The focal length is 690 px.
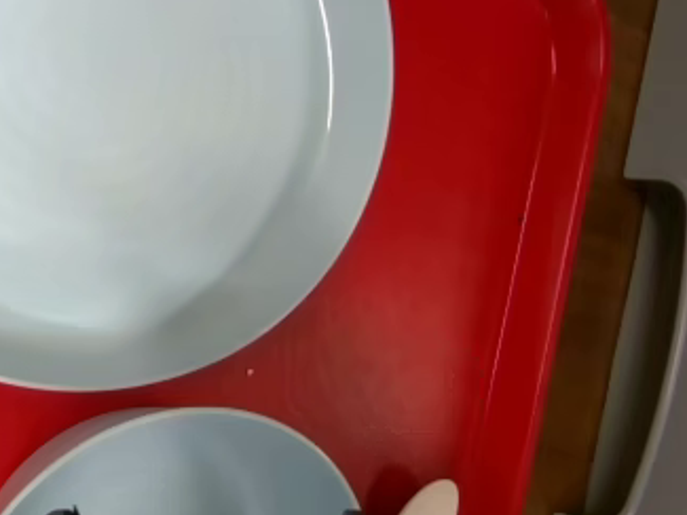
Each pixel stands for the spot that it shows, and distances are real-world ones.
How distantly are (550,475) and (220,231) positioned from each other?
0.643 feet

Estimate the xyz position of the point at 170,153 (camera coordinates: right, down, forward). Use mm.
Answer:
(-52, -32, 204)

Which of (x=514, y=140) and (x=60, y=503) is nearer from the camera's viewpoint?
(x=60, y=503)

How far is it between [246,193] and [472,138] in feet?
0.33

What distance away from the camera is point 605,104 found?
11.60 inches

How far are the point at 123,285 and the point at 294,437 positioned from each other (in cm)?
6.7

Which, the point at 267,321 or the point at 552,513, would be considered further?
the point at 552,513

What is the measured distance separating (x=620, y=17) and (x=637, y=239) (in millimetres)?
96

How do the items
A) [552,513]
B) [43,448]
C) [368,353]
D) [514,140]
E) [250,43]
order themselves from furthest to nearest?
[552,513] → [514,140] → [368,353] → [250,43] → [43,448]

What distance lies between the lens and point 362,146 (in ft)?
0.74

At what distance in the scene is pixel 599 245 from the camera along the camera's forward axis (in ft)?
1.07

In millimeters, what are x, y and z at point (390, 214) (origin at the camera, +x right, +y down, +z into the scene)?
(15, -15, 256)

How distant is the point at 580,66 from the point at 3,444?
0.25 metres

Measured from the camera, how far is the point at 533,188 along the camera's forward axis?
29.5cm

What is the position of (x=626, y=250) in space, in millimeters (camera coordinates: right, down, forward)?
(124, -2, 337)

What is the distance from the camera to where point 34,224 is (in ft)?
0.59

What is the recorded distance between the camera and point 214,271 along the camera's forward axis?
0.693 feet

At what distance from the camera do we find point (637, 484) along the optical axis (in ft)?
0.97

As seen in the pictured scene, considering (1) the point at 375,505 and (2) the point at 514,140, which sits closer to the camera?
(1) the point at 375,505

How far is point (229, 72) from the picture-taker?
0.21 m

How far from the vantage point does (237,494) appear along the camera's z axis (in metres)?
0.22

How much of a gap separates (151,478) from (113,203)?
85 mm

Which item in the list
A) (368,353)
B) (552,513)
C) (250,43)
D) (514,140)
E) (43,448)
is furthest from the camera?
(552,513)
